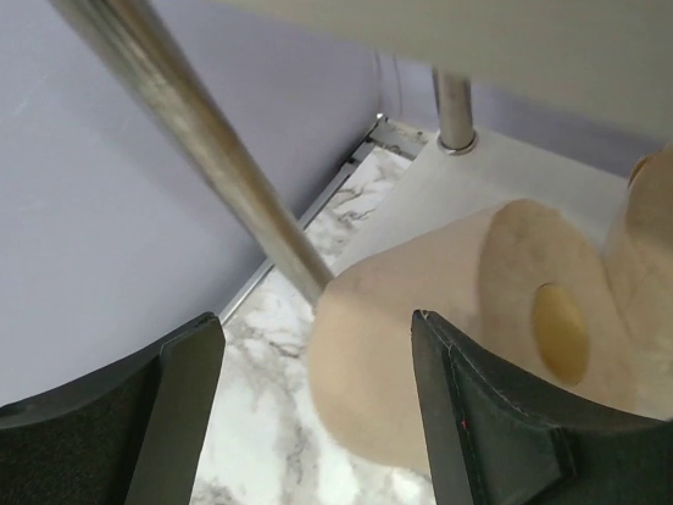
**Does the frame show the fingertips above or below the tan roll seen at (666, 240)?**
below

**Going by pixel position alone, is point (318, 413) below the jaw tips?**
yes

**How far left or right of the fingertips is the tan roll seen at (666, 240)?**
14.1 cm to the right

